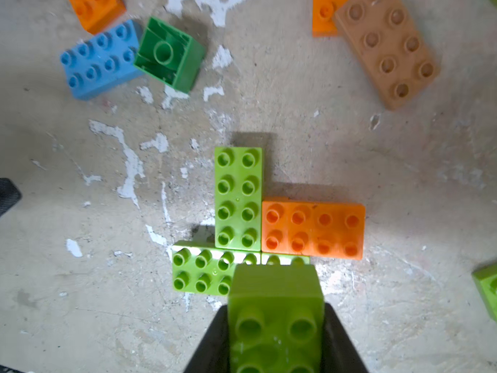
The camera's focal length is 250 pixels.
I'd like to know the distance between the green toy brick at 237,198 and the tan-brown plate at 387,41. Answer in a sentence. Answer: The distance of the green toy brick at 237,198 from the tan-brown plate is about 123 mm.
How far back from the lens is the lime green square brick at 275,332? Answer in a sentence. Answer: Measured from the camera, the lime green square brick at 275,332 is 79 mm away.
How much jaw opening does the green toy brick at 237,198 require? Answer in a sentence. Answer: The physical width of the green toy brick at 237,198 comes out to 32 mm.
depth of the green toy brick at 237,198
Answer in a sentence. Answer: The range from the camera to the green toy brick at 237,198 is 160 mm.
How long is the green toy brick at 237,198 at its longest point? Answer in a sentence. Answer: The object referred to as the green toy brick at 237,198 is roughly 63 mm long.
